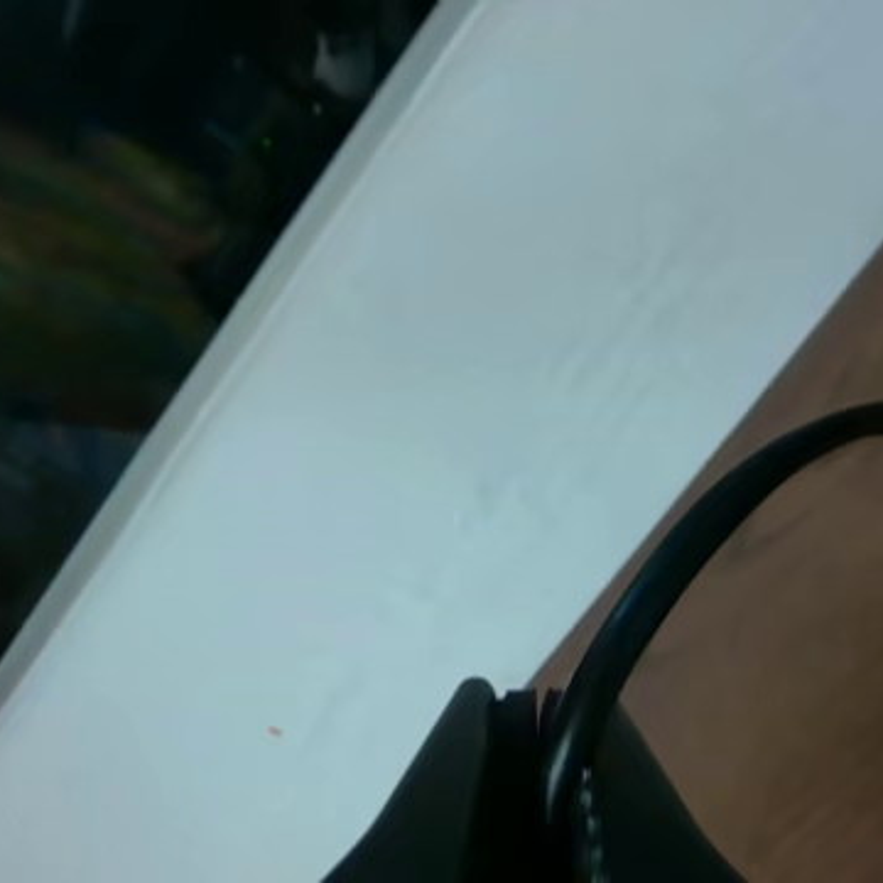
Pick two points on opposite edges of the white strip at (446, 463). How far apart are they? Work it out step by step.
Physical size ≈ 37.3 cm
Edge pixels: (243, 304), (602, 585)
Size in the image = √((602 - 243)² + (585 - 304)²) = 456 px
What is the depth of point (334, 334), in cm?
57.3
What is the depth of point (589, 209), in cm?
58.4
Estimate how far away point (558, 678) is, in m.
0.69
